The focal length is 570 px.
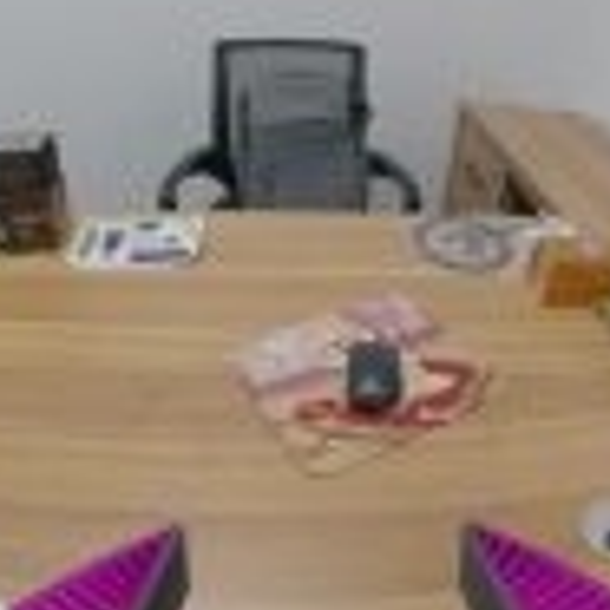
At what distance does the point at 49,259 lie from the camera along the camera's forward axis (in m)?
0.80

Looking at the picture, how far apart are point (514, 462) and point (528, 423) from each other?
63 millimetres

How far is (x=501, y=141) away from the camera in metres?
1.31

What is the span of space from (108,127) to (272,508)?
175.1 centimetres

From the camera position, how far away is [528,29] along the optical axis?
171.0 centimetres

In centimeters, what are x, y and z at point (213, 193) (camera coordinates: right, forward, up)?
(-33.6, 205.6, 40.7)

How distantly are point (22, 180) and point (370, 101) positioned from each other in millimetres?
1390

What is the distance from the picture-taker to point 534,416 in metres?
0.59

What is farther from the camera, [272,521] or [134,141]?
[134,141]

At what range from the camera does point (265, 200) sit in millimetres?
1412

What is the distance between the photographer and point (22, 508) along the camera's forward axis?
465 mm

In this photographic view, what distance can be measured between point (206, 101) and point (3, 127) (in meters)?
0.78

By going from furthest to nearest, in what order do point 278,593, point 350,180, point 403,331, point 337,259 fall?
point 350,180 > point 337,259 > point 403,331 > point 278,593

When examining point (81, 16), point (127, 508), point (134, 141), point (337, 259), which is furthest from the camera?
point (134, 141)

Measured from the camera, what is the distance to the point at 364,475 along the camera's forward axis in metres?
0.53

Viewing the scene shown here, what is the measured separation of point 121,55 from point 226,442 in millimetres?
1635

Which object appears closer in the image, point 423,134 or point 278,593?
point 278,593

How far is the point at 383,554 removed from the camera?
0.46 meters

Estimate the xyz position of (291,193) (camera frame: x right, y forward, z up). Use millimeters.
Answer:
(-34, 1415, 278)

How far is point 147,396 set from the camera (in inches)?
23.36

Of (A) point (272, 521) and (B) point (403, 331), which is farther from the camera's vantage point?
(B) point (403, 331)

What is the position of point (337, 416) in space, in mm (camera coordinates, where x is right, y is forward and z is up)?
(33, 581, -114)

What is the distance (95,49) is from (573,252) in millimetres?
1671
